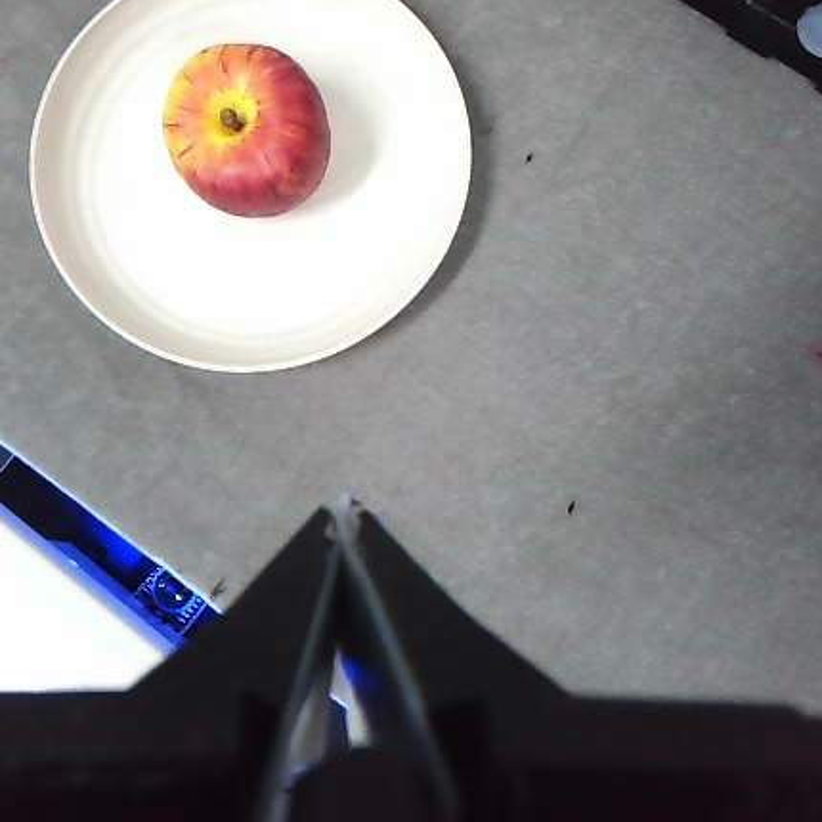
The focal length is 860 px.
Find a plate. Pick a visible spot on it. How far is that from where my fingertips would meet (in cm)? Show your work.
Where the fingertips would meet: pixel (350, 526), depth ≈ 13.4 cm
Plate: pixel (299, 287), depth ≈ 39.7 cm
Ahead = object depth − fingertip depth = 39.7 − 13.4 = 26.3 cm
Right of the fingertips ≈ -2.4 cm
Down from the fingertips ≈ -6.0 cm
Total distance = √(ahead² + right² + down²) = √(26.3² + (-2.4)² + (-6.0)²) = 27.1 cm
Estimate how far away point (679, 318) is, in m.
0.396
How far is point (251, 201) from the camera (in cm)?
36.9
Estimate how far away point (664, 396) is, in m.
0.391
